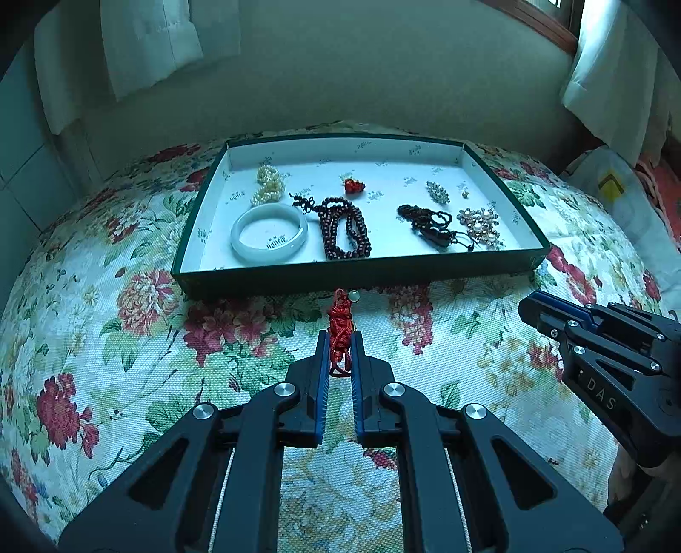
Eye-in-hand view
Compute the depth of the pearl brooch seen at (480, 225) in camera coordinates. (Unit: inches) 9.3 inches
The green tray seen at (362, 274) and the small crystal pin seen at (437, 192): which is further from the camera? the small crystal pin
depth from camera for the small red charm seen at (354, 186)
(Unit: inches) 10.3 inches
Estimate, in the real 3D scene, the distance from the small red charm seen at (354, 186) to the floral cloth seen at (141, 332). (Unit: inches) 9.6 inches
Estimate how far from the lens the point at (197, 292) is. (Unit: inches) 6.9 inches
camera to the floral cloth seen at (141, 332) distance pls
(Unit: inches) 6.4 inches
